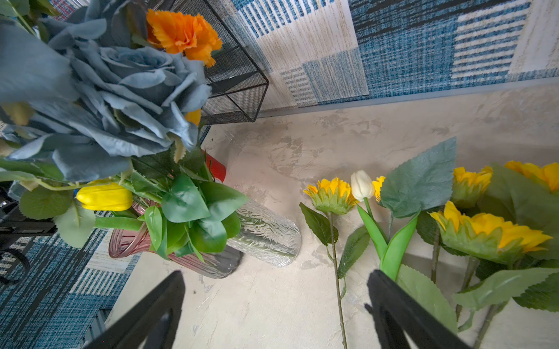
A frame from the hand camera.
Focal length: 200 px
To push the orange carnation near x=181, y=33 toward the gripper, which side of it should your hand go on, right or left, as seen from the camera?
Left.
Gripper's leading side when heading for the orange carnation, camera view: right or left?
Left.
